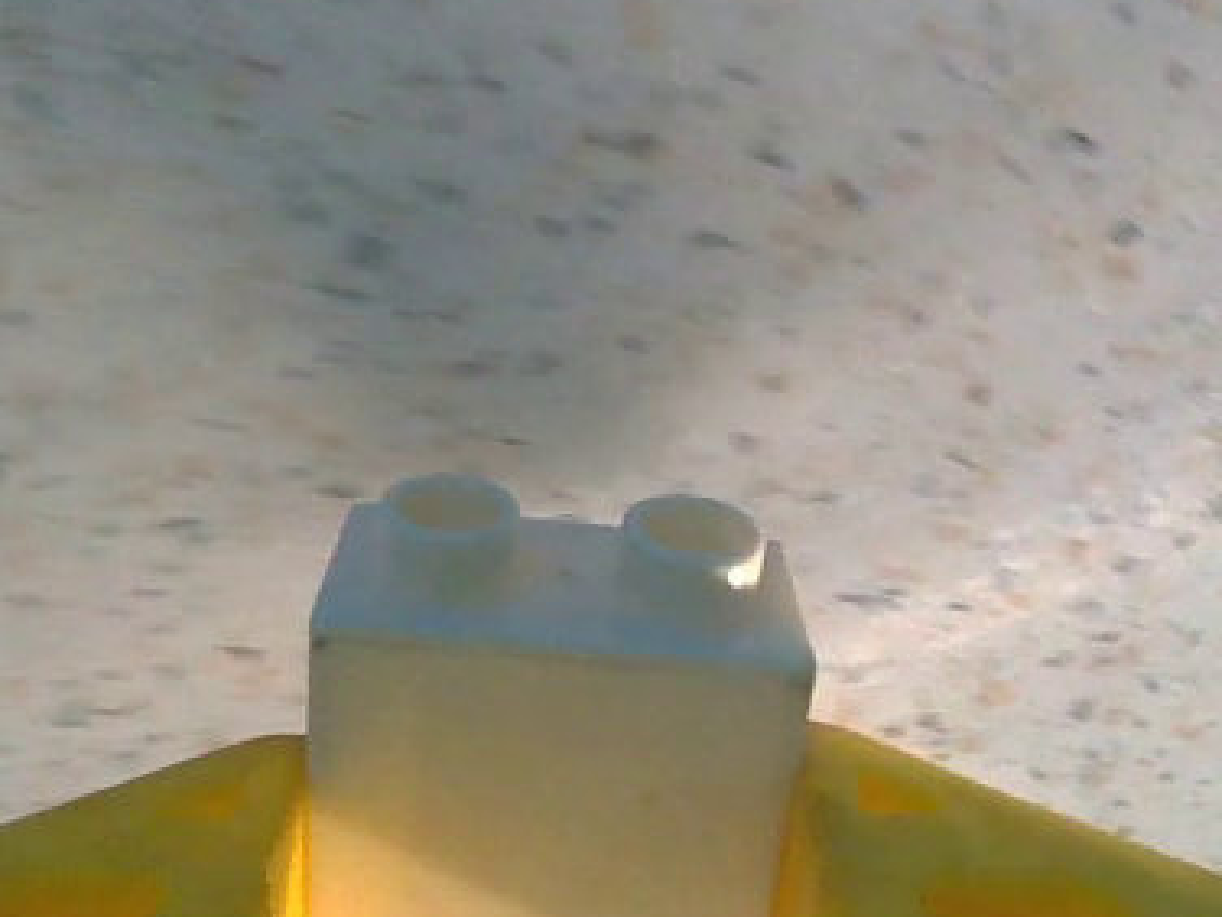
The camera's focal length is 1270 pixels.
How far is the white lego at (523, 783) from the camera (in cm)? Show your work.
Real size ~ 3.0 cm
Edges: (311, 762), (783, 809)
Size in pixels = sqrt((783 - 311)**2 + (809 - 762)**2) = 474 px
Distance from the camera = focal length * real size / size in pixels = 1270 * 3.0 / 474 = 8.0 cm
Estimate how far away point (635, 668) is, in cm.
7.6
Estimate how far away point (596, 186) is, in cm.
12.5
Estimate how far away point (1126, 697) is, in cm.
13.7
